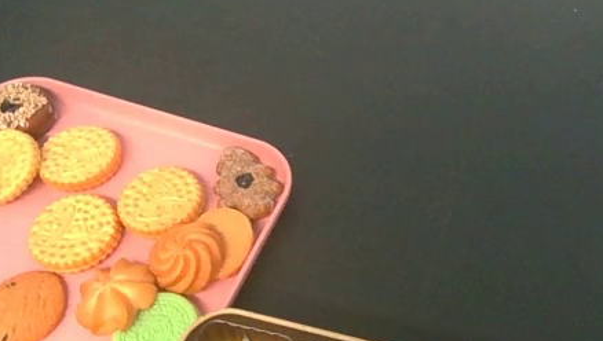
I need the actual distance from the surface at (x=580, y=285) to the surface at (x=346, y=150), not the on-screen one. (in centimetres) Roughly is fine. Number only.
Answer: 17
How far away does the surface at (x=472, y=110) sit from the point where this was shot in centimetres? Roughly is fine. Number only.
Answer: 41
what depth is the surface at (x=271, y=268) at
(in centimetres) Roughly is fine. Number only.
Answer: 34
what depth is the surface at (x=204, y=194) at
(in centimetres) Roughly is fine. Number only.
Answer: 37
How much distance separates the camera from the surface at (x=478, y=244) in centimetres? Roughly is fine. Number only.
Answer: 34
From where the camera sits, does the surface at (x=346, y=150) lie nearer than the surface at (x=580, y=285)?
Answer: Nope.
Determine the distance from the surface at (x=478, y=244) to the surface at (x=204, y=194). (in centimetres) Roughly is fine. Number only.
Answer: 17
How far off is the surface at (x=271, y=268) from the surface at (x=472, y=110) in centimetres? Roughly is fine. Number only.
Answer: 18
